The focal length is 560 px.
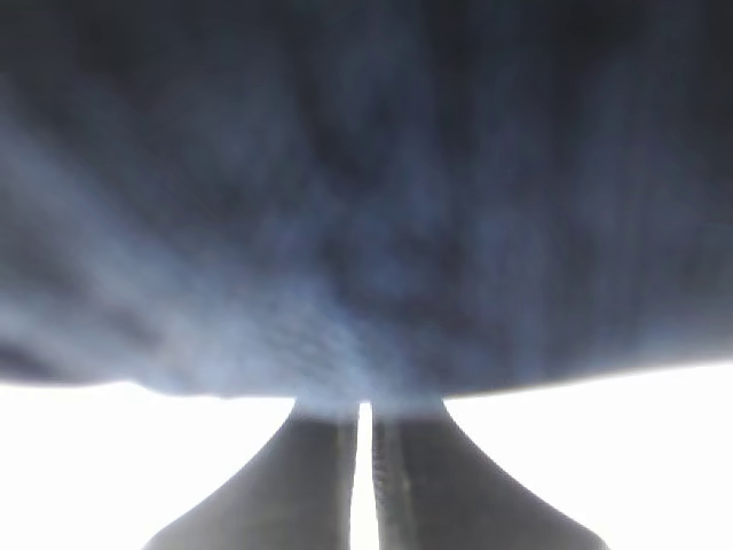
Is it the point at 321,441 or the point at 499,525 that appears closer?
the point at 499,525

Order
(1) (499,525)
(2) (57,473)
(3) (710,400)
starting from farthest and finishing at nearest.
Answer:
(2) (57,473), (3) (710,400), (1) (499,525)

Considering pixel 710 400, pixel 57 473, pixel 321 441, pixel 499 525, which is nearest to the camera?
pixel 499 525

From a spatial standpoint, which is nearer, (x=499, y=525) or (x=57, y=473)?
(x=499, y=525)

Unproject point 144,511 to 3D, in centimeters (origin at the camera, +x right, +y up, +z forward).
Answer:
(-9.5, -10.9, 24.1)

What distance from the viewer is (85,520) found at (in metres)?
0.255

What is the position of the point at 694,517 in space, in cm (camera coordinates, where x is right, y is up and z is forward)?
(9.0, -7.3, 15.7)

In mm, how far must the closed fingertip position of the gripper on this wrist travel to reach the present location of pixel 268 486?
55

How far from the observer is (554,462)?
6.77 inches

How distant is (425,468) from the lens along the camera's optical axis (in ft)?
0.244

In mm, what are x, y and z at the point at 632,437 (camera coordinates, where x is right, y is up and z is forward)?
(76, -53, 163)

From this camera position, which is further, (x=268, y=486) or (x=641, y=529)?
(x=641, y=529)

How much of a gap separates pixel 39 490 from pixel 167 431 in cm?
8.6

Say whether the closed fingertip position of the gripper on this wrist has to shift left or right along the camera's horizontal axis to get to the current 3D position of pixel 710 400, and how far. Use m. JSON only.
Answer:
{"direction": "right", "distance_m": 0.095}

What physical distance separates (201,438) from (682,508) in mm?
170

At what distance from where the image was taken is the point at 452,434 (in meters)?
0.081

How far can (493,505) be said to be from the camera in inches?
2.48

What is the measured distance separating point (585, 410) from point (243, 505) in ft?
0.434

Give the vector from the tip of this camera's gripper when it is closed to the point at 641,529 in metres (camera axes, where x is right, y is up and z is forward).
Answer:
(0.079, -0.054, 0.041)

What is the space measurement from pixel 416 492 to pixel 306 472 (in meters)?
0.015

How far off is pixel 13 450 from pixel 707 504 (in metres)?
0.292

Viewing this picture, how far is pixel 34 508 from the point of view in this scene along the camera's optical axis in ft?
0.879

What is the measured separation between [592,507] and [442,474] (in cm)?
12.3

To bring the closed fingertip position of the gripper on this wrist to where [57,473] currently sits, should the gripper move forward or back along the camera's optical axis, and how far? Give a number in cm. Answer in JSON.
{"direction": "forward", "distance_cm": 14.0}

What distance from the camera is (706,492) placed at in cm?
15.5

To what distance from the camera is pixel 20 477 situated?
0.272m

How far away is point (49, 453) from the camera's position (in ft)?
0.865
